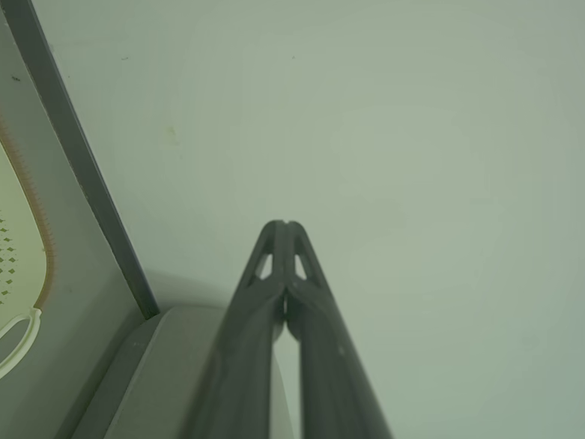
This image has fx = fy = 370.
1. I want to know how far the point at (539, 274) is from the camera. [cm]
Maybe 64.7 cm.
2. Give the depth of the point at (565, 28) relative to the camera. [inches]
19.0 in, roughly.
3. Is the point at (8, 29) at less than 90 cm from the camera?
Yep
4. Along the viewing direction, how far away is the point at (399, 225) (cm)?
That's 66.3 cm.
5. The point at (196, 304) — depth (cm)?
The point at (196, 304) sits about 80.2 cm away.
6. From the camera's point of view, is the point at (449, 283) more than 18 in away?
Yep
